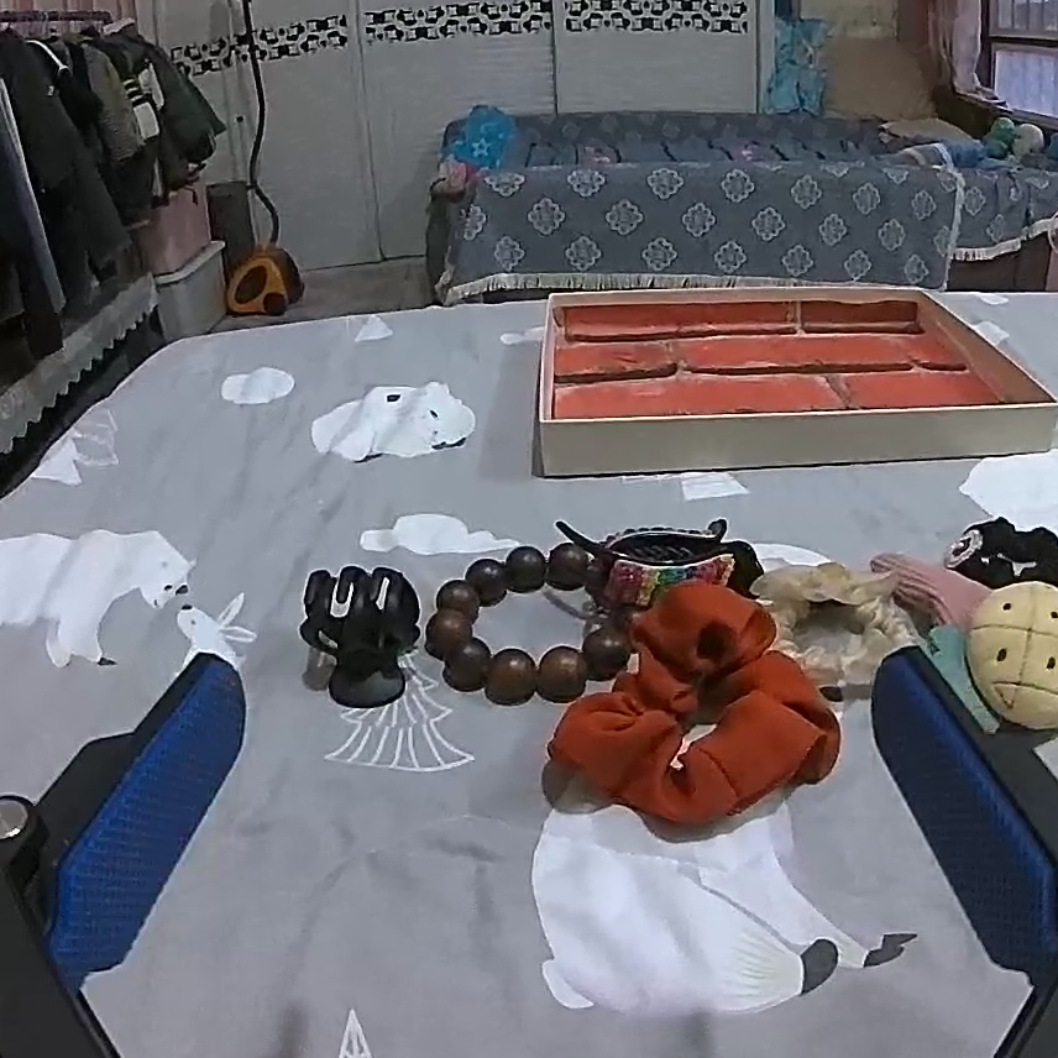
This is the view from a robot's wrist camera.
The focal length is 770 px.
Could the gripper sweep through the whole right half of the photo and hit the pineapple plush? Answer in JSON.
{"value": "yes"}

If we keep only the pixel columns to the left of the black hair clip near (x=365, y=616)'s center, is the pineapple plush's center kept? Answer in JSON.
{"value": "no"}

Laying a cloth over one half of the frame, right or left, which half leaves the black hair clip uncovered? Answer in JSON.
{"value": "right"}

